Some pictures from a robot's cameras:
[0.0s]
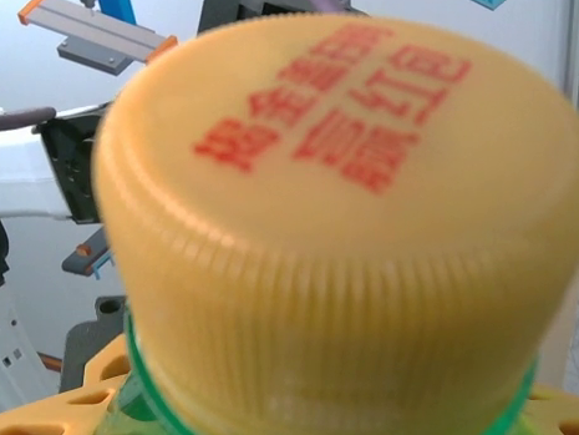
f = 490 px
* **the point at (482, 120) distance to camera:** 6 centimetres
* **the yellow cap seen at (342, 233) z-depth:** 5 centimetres
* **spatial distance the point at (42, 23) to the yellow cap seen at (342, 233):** 69 centimetres
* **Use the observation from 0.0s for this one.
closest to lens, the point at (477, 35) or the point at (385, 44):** The point at (385, 44)
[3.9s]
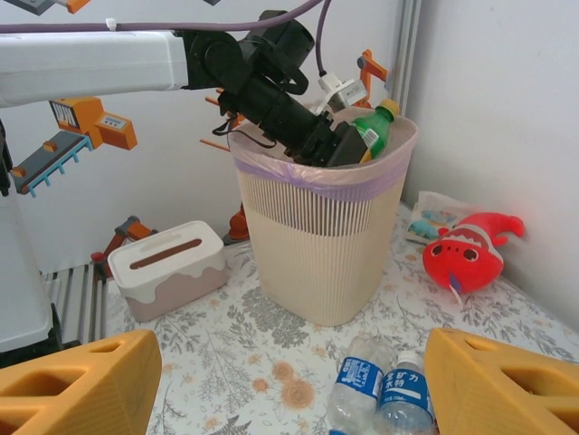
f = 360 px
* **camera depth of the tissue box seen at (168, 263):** 62 centimetres
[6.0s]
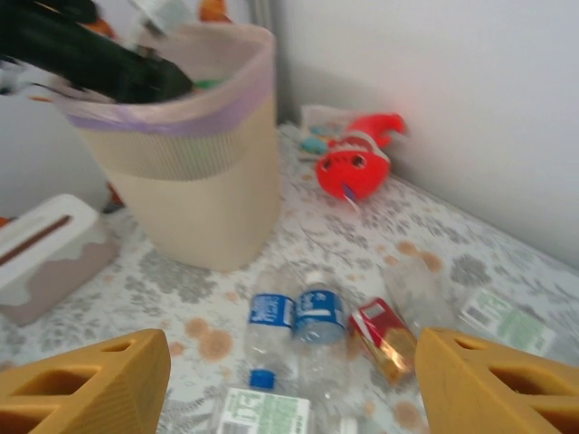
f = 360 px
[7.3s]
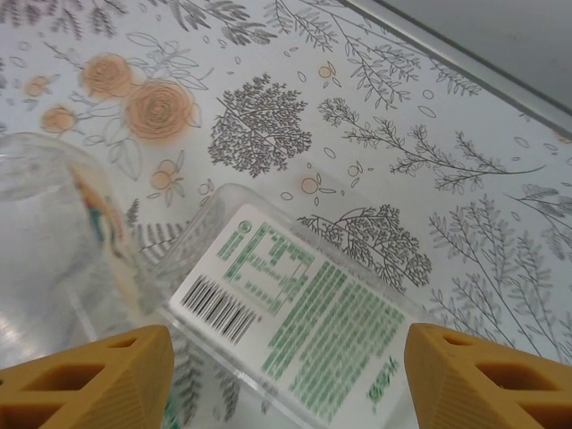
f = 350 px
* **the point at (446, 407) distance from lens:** 7 centimetres
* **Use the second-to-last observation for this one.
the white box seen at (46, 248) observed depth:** 52 centimetres
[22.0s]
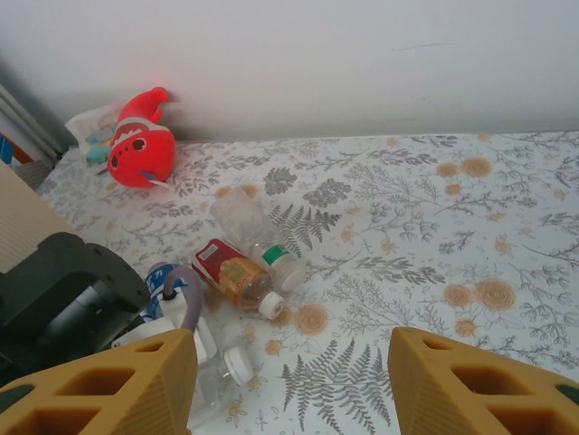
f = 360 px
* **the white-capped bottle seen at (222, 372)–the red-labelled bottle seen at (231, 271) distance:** 12 centimetres
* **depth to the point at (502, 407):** 6 centimetres
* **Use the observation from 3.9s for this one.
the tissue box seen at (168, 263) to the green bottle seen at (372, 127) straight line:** 40 centimetres
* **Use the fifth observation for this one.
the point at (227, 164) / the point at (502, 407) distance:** 63 centimetres
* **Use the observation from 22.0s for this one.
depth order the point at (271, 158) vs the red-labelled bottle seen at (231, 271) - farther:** The point at (271, 158)
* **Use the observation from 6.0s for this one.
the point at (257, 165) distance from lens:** 48 centimetres
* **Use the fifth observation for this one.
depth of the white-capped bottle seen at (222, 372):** 42 centimetres
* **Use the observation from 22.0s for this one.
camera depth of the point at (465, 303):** 41 centimetres
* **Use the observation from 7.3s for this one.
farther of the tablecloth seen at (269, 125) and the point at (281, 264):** The tablecloth seen at (269, 125)
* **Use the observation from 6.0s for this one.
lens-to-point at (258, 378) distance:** 42 centimetres
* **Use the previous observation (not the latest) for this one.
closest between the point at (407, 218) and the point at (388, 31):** The point at (407, 218)
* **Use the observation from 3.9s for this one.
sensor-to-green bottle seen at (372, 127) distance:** 49 centimetres
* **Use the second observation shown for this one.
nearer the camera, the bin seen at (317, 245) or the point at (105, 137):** The bin seen at (317, 245)
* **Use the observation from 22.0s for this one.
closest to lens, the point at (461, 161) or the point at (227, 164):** The point at (461, 161)
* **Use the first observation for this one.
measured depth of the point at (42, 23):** 62 centimetres
